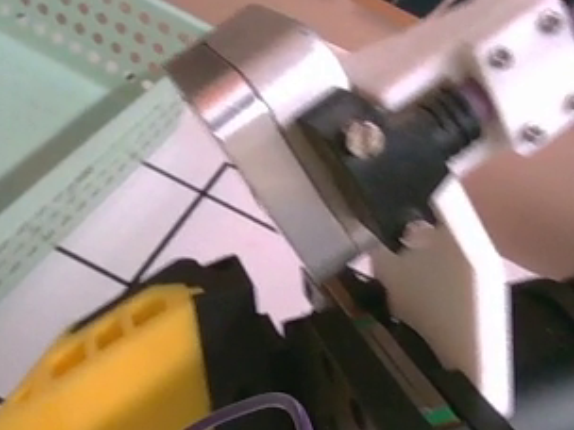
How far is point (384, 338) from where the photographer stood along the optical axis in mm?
151

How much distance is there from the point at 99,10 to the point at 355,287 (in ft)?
1.31

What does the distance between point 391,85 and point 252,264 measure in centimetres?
36.2

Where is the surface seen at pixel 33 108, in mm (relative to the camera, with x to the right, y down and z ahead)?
(-169, -71, 503)

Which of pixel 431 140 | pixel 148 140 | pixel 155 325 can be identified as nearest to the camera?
pixel 431 140

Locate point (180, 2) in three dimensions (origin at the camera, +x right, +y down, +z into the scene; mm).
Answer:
(-85, -168, 604)

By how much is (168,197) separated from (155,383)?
12.28 inches

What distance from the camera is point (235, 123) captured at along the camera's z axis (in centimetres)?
11.6

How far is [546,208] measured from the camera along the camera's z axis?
1.932 feet

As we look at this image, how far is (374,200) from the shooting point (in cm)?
11.3

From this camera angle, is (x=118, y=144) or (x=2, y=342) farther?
(x=118, y=144)

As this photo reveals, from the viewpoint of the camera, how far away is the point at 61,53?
540 millimetres

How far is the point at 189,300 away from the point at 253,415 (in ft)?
0.12

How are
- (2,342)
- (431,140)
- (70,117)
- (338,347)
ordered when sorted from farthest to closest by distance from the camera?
(70,117), (2,342), (338,347), (431,140)

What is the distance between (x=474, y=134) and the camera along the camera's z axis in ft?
0.38

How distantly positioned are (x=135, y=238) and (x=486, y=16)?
363 mm

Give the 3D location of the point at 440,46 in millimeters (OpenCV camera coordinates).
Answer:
(23, -25, 113)

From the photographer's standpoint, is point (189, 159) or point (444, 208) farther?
point (189, 159)

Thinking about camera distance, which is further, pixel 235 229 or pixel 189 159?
pixel 189 159

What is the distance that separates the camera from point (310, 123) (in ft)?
0.37

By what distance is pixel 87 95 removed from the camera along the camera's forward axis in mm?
532

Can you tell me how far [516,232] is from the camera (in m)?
0.61
